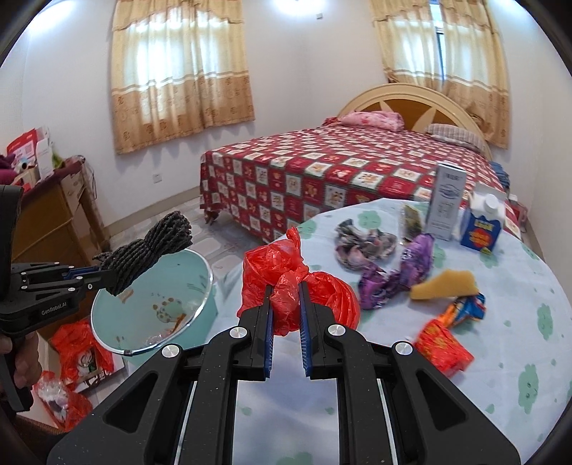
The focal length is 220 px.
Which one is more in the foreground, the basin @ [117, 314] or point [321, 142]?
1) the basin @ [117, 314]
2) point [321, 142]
1) the basin @ [117, 314]
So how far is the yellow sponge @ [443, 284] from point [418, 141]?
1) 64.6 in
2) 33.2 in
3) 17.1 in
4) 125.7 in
1) 64.6 in
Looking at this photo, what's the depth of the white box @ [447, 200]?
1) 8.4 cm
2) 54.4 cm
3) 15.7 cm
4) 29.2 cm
4) 29.2 cm
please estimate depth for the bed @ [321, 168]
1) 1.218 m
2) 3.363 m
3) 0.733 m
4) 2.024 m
3) 0.733 m
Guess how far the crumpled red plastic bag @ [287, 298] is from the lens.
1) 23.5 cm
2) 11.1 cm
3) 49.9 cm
2) 11.1 cm
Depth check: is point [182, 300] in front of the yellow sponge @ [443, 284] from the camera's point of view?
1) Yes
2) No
2) No
